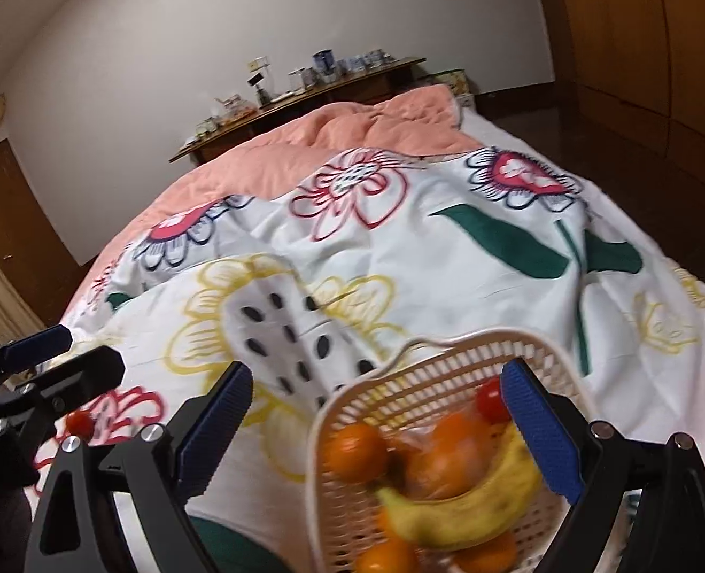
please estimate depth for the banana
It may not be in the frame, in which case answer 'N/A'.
12.8 cm
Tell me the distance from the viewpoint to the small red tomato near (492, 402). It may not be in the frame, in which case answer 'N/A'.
17.6 cm
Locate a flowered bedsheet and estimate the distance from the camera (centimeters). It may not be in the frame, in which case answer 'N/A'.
(433, 266), 30.1 cm
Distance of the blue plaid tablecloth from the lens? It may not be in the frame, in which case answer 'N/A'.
N/A
